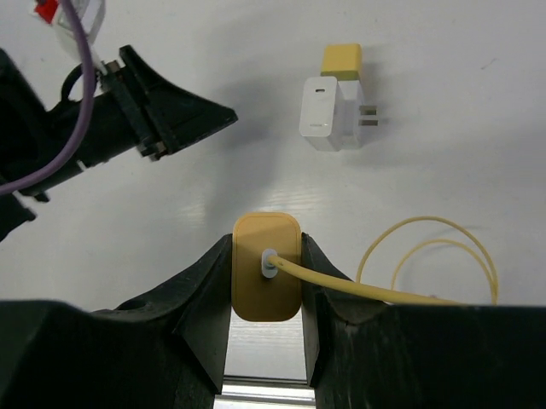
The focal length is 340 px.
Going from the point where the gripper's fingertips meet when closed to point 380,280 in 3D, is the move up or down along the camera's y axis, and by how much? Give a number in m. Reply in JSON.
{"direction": "down", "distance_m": 0.068}

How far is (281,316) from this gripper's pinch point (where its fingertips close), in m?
0.032

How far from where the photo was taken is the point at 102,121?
0.976 ft

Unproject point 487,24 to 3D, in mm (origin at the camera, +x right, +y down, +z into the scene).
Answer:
(227, -196, 362)

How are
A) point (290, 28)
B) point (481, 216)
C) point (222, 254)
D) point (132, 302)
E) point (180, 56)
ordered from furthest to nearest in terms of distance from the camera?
point (180, 56)
point (290, 28)
point (481, 216)
point (222, 254)
point (132, 302)

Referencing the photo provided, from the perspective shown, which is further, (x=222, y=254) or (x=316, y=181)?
(x=316, y=181)

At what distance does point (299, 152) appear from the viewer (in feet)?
1.374

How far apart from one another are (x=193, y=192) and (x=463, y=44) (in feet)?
1.231

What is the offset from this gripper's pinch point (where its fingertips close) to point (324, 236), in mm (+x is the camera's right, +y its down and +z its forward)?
(58, 21, 249)

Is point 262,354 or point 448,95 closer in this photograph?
point 448,95

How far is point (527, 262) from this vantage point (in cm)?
32.9

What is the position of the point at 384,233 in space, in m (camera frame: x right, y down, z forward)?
(0.117, 0.034, 0.376)

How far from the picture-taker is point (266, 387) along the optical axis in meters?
0.404

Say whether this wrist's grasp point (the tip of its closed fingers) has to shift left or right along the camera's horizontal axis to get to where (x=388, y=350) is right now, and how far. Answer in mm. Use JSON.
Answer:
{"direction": "right", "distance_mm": 18}

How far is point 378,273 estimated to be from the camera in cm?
37.4

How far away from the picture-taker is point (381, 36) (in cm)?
39.9

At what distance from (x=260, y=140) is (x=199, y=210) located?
0.419 ft

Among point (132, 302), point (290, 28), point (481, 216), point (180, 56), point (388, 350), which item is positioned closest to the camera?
point (388, 350)

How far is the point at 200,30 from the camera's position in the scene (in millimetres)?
488

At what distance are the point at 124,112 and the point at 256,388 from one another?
1.136ft

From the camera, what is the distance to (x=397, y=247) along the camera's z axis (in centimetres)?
37.0

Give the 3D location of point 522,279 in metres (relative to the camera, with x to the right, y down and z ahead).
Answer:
(0.241, 0.076, 0.329)

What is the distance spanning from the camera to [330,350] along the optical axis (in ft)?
0.210

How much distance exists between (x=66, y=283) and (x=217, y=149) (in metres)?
0.332

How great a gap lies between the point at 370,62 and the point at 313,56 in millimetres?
73

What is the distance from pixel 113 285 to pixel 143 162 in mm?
188

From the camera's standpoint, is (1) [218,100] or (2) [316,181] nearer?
(2) [316,181]
